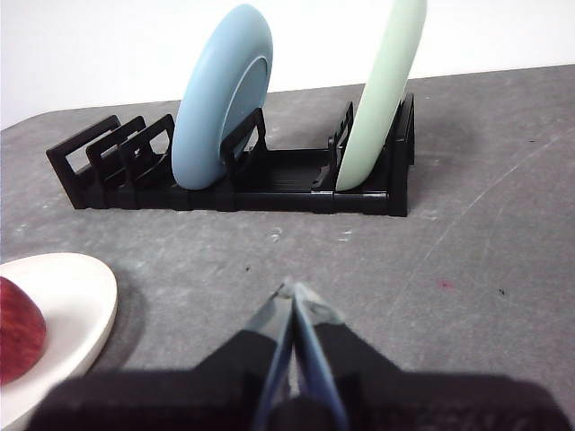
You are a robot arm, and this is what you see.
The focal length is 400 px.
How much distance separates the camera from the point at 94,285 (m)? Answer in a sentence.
I'd say 0.337 meters.
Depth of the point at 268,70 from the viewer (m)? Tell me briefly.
0.444 meters, roughly.
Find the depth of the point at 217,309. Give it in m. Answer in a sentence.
The camera is 0.312 meters from the point at 217,309.
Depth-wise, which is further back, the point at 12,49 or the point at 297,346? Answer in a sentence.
That would be the point at 12,49.
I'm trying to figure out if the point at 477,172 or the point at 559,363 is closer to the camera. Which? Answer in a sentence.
It's the point at 559,363.
